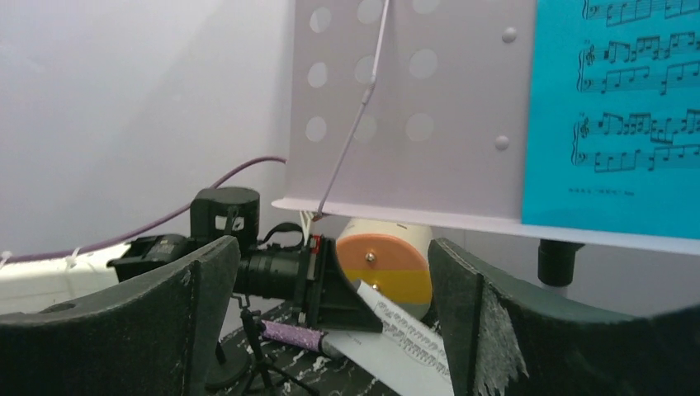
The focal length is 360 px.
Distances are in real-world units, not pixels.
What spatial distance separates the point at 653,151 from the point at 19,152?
0.848 m

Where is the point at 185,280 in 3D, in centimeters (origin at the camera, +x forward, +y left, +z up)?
(10.1, 4.7, -2.2)

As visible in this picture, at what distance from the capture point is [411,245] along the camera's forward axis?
70.9 cm

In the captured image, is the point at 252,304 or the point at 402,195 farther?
the point at 252,304

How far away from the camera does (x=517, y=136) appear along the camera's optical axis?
216mm

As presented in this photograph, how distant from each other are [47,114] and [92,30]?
0.173 metres

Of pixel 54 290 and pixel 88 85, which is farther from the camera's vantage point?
pixel 88 85

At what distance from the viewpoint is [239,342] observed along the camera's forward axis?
859mm

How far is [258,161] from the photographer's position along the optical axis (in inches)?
35.39

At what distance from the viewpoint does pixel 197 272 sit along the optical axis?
0.358 ft

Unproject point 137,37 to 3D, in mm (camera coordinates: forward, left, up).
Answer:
(692, 417, 321)

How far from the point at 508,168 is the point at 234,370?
2.444ft

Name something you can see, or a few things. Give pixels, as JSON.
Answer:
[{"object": "black mic tripod", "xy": [256, 359]}]

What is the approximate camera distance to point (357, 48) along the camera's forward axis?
26.5 centimetres

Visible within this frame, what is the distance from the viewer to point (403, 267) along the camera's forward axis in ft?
2.365

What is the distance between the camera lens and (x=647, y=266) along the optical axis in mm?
566

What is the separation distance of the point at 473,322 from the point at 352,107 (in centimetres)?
20.3

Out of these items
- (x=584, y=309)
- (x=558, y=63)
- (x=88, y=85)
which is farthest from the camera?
(x=88, y=85)
